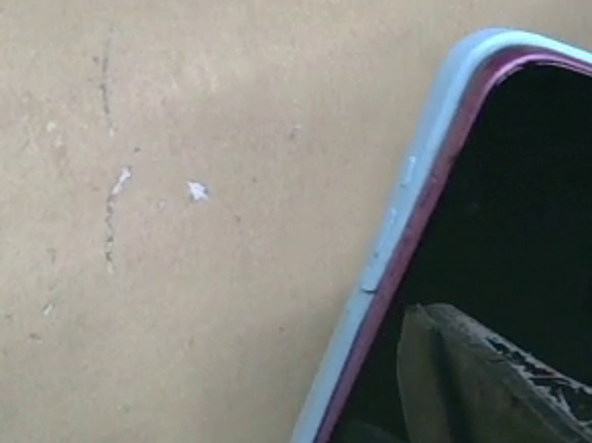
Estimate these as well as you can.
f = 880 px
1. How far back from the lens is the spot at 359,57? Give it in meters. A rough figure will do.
0.28m
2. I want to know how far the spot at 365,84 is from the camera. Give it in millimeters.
276mm
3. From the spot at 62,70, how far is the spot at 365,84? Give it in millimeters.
94mm
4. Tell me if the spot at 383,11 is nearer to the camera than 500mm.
yes
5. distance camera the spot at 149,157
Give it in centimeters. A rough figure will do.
25cm
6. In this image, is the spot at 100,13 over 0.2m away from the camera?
yes
